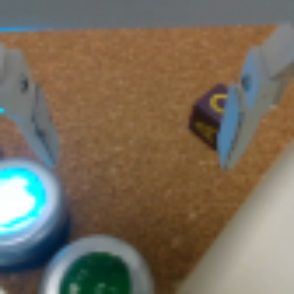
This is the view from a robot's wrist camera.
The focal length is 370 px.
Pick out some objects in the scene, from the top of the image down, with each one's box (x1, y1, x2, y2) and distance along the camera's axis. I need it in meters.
- purple letter cube: [189, 84, 228, 150]; 0.298 m
- green and white jar: [38, 234, 154, 294]; 0.212 m

